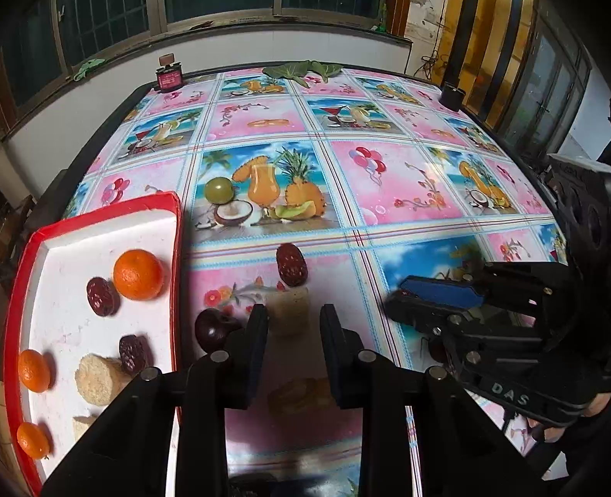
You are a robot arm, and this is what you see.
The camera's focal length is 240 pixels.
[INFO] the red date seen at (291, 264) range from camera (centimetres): 15
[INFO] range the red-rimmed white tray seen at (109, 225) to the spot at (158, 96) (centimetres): 40
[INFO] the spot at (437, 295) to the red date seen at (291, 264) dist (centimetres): 10
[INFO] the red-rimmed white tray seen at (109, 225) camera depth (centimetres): 16
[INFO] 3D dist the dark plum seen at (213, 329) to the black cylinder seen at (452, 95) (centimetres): 65
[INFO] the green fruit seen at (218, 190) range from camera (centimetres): 18
